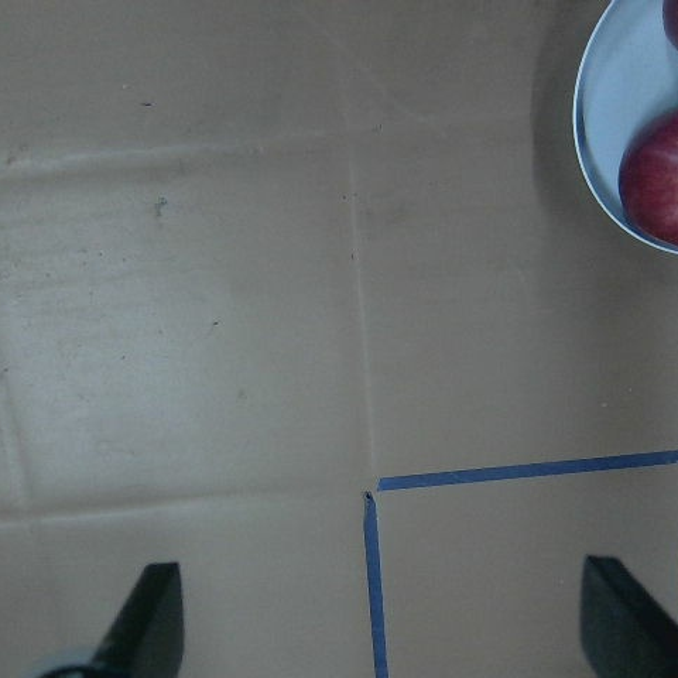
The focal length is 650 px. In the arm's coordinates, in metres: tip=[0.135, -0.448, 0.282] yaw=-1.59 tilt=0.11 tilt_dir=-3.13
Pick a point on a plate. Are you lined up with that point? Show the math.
Plate: at (634, 76)
Where the gripper would land: (347, 339)
Gap right in the image ≈ 0.175 m
Gap up in the image ≈ 0.162 m
Image right, in the arm's axes = (cos(yaw), sin(yaw)) = (cos(-1.59), sin(-1.59)) = (-0.019, -1.000)
Image up, in the arm's axes = (-sin(yaw), cos(yaw)) = (1.000, -0.019)
Move = gap right × image right + gap up × image up = 0.175 × (-0.019, -1.000) + 0.162 × (1.000, -0.019) = (0.159, -0.178) m
New position = tip + move = (0.135, -0.448) + (0.159, -0.178) = (0.294, -0.626) m
Length of the move = √(0.159² + (-0.178)²) = 0.239 m
Lined up (within 0.02 m)? 0.239 ≥ 0.02, so no
